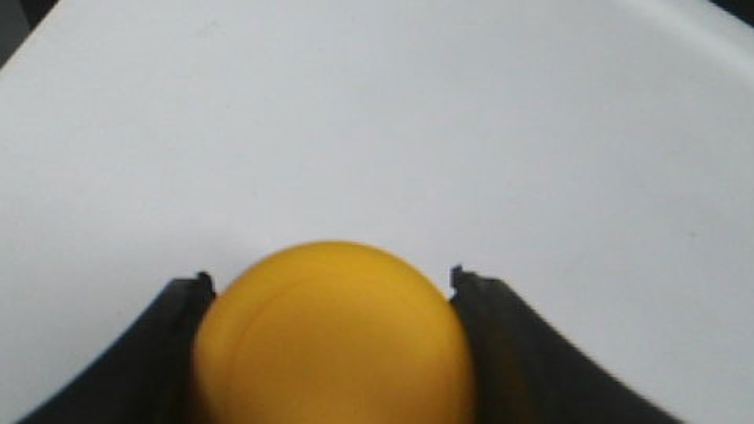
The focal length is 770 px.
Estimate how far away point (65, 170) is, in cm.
17.5
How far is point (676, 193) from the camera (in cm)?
20.2
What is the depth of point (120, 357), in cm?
9.4
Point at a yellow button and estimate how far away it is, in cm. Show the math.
Pixel: (332, 376)
Edges: (192, 399), (473, 399)
Span in pixels = 473 - 192 = 281 px
Physical span ≈ 3.7 cm
Distance = focal length * physical span / span in pixels = 770 * 3.7 / 281 = 10.1 cm
